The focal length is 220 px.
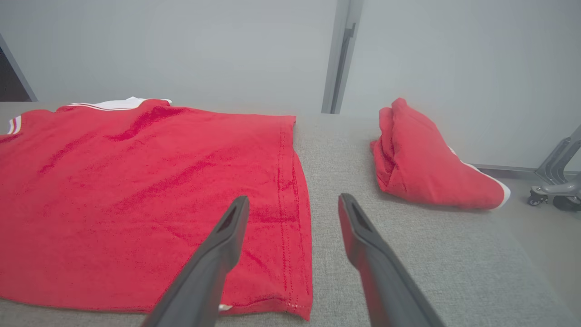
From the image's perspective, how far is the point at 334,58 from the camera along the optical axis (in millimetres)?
646

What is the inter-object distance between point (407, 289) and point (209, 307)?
0.184 feet

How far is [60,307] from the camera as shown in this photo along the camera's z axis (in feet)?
0.486

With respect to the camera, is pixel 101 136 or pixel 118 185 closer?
pixel 118 185

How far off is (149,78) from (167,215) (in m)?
0.666

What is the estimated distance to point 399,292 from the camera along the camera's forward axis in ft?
0.205

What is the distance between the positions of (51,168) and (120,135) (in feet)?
0.268

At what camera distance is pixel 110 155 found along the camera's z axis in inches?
10.20

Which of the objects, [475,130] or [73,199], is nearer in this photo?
[73,199]

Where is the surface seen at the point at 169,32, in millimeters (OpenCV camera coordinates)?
(-327, -409, 599)

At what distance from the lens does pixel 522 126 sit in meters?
0.774

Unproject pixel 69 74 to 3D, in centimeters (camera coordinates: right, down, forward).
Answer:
(-67.8, -33.4, 66.2)

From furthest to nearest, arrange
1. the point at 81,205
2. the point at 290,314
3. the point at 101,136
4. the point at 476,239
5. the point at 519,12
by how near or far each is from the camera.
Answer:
the point at 519,12 → the point at 101,136 → the point at 476,239 → the point at 81,205 → the point at 290,314

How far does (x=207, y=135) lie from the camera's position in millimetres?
313

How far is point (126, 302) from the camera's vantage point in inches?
6.04

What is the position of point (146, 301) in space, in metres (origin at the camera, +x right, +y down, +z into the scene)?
(-0.100, 0.083, 0.155)

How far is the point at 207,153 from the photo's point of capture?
0.871 feet

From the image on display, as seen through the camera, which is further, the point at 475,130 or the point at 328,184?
the point at 475,130

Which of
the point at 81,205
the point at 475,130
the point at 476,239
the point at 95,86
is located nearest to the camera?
the point at 81,205

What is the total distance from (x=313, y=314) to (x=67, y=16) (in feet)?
3.000

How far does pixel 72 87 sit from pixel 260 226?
89.0 cm

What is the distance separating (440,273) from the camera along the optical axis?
194mm

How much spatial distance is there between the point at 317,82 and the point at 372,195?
0.539m
